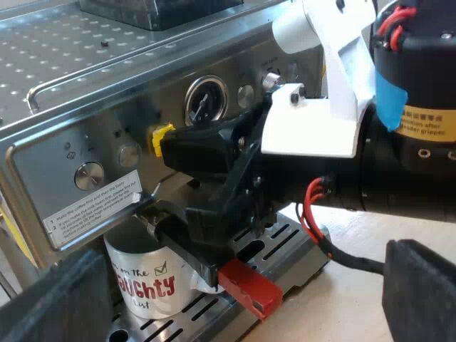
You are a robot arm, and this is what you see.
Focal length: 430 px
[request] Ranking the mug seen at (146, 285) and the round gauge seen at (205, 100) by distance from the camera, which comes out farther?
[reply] mug
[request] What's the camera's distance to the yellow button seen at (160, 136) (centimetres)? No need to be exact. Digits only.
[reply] 30
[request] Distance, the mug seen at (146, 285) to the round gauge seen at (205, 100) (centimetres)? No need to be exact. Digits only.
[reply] 19
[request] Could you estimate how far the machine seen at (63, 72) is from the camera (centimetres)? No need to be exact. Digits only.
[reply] 29
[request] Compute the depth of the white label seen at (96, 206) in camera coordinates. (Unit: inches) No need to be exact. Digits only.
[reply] 11
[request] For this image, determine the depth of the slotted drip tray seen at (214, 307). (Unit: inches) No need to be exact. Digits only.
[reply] 18
